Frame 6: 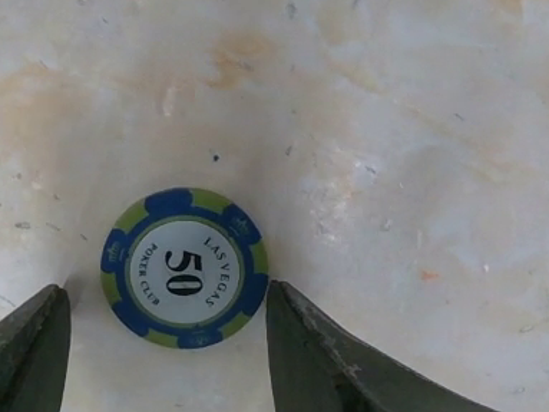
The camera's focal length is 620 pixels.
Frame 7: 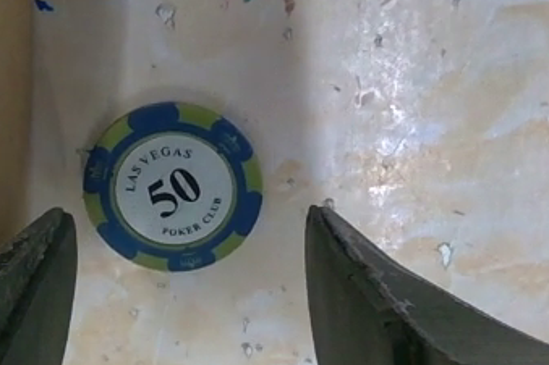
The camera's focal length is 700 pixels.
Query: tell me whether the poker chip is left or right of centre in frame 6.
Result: Left.
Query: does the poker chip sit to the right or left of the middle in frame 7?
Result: Left.
